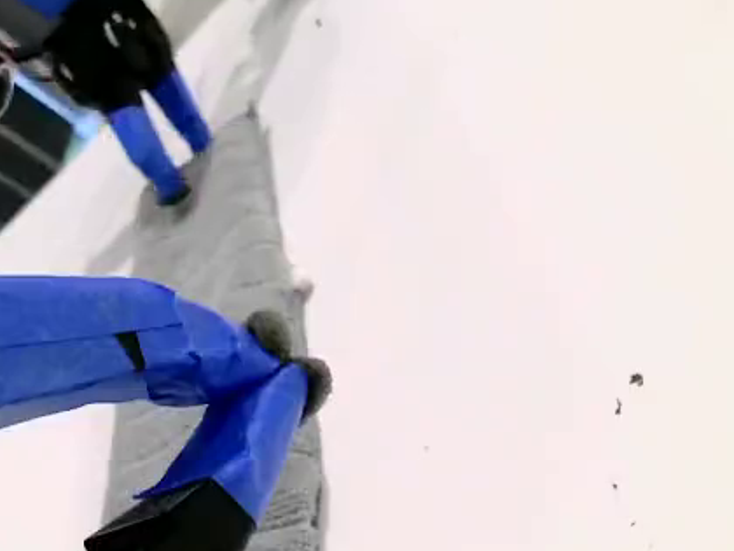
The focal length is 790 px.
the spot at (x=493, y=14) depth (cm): 36.4
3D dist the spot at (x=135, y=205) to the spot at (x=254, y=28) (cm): 15.9
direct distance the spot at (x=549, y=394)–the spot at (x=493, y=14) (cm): 20.8
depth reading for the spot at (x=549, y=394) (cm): 22.1
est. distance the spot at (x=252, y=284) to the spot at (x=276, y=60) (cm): 21.9
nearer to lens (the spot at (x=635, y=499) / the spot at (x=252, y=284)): spot at (x=635, y=499)
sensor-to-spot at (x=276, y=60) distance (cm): 52.1
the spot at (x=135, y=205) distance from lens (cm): 54.3
